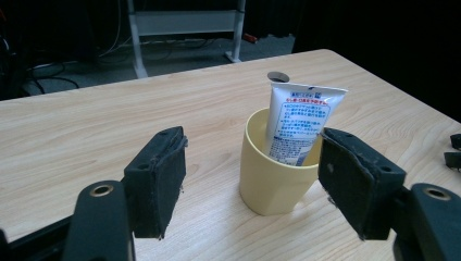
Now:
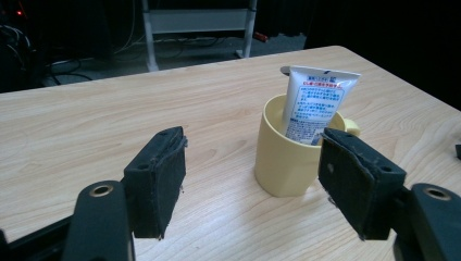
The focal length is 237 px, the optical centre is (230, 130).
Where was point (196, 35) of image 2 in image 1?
[184, 36]
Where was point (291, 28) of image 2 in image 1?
[281, 29]
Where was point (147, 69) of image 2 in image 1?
[134, 72]
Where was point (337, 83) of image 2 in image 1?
[323, 99]
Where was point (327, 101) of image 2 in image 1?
[313, 118]
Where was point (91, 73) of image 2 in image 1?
[76, 77]
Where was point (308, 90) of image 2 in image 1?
[292, 107]
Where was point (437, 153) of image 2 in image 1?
[426, 162]
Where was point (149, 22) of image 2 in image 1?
[135, 24]
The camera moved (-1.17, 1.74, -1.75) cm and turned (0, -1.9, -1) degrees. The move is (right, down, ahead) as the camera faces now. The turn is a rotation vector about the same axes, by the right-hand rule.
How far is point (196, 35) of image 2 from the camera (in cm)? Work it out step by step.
Same point in image 1: (184, 36)
Lens distortion: small
With the camera's turn undone = (184, 36) rotated by (0, 1.9, 1) degrees = (194, 36)
Disparity in x = 194 - 196 = -2 px, too small to triangulate
Depth by eye ~ 202.2 cm
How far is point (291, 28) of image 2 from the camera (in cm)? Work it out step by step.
Same point in image 1: (281, 29)
Lens distortion: small
With the camera's turn undone = (281, 29) rotated by (0, 1.9, 1) degrees = (291, 29)
Disparity in y = 29 - 28 = 1 px, too small to triangulate
Depth by eye ~ 234.1 cm
